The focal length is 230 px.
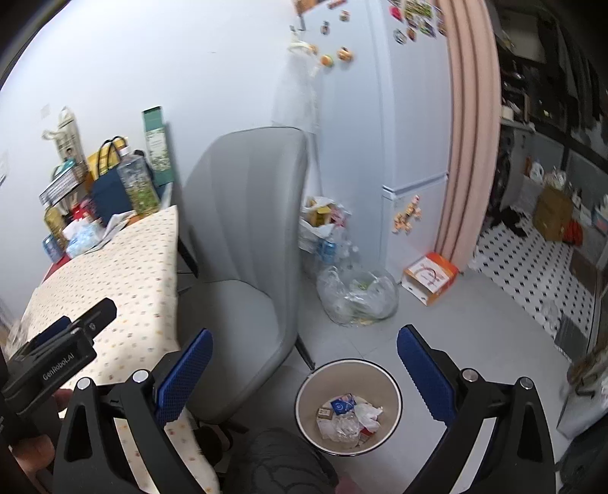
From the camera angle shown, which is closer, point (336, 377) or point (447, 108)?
point (336, 377)

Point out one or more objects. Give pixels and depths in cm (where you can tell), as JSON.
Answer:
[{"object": "clear plastic bag", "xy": [357, 296]}, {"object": "grey chair", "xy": [243, 247], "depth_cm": 67.9}, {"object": "round waste bin", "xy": [348, 407], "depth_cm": 61.9}]

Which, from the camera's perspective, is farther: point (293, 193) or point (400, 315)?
point (400, 315)

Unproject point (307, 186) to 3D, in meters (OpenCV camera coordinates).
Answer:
(0.022, -0.416, 1.268)

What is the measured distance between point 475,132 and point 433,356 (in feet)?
3.690

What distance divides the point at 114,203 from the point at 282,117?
827mm

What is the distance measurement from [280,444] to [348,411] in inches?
14.83

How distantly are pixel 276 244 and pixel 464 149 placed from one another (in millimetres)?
983

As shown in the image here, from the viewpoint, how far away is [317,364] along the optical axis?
3.099 ft

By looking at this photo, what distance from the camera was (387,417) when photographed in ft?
1.554

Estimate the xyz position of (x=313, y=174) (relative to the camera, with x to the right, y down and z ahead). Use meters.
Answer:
(0.055, -0.475, 1.233)

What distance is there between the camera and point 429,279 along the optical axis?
1.074 meters

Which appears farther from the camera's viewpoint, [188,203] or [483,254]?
[483,254]

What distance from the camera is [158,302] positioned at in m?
0.315

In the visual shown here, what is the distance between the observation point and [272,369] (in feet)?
1.772

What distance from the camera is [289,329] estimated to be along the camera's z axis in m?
0.559

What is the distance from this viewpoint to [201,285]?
0.765m

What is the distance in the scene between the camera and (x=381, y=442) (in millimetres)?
358
